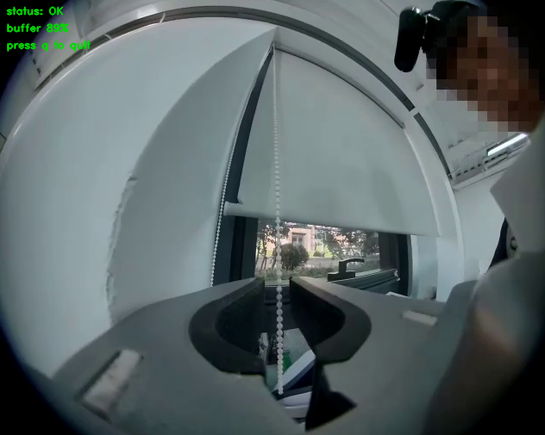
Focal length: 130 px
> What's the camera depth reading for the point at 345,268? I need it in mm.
approx. 406mm
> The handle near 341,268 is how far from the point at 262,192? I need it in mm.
approx. 380mm
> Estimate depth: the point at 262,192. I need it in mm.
approx. 235mm
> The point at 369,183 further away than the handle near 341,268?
nope
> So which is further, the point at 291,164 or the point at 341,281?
the point at 341,281
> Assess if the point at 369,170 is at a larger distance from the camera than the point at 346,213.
yep
